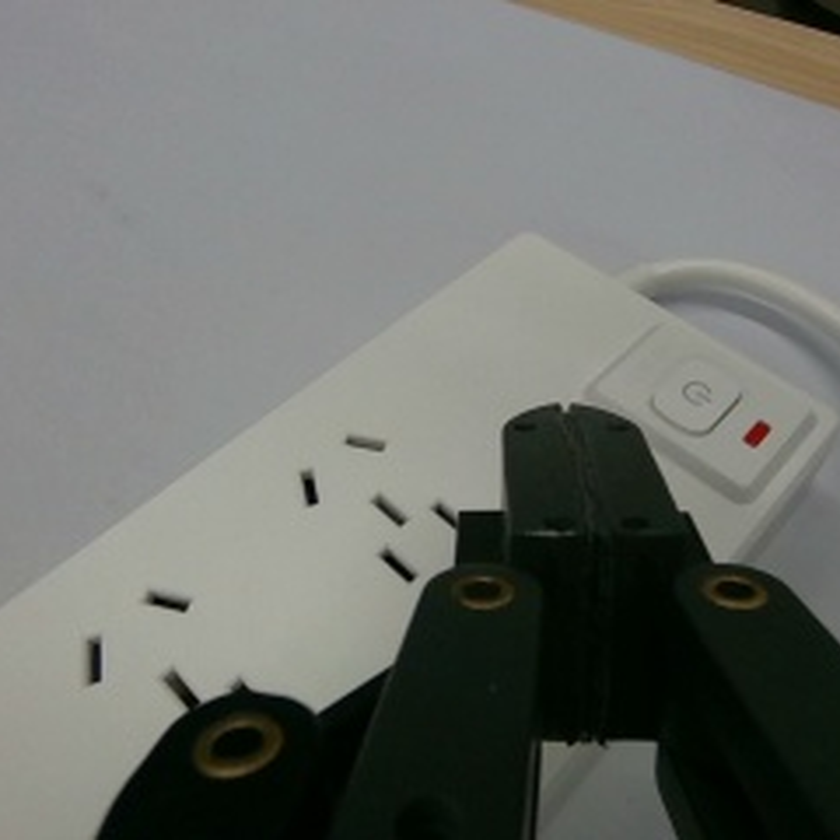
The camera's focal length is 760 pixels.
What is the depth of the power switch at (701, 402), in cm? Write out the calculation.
True size: about 1.3 cm
Opposite edges: (672, 373), (719, 420)
Size in pixels = sqrt((719 - 672)^2 + (420 - 373)^2) = 66 px
Depth = focal length * true size / size in pixels = 760 * 1.3 / 66 = 15.0 cm
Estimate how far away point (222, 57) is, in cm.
27.9
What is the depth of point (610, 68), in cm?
27.7
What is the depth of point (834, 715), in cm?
5.6
